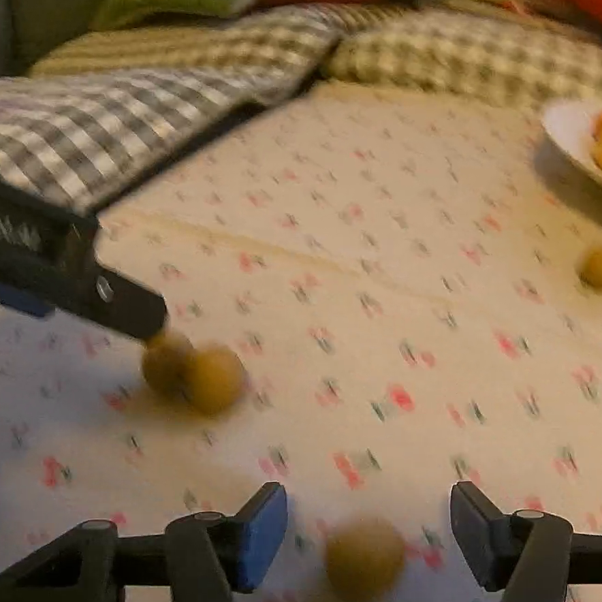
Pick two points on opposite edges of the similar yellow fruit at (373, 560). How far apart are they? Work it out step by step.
Real size ≈ 2.6 cm
Edges: (324, 560), (404, 560)
Size in the image = 404 - 324 = 80 px
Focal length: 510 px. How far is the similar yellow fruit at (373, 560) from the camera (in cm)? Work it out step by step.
Depth = focal length · real size / size in the image = 510 · 2.6 / 80 = 16.6 cm
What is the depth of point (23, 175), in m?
0.28
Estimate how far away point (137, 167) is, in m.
0.33
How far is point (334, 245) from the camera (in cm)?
29.0
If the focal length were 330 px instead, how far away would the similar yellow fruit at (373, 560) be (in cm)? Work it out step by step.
Depth = focal length · real size / size in the image = 330 · 2.6 / 80 = 10.7 cm
